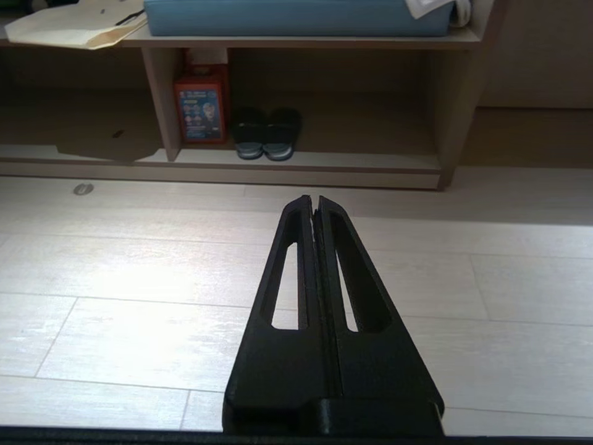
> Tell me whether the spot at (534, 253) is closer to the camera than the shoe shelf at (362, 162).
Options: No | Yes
Yes
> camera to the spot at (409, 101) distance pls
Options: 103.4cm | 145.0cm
145.0cm
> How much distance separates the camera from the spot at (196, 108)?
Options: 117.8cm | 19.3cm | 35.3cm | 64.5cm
117.8cm
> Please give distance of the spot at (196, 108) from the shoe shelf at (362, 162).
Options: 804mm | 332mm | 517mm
517mm
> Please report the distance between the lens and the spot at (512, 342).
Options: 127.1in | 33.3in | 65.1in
33.3in
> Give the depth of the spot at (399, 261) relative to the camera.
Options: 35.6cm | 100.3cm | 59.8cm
100.3cm
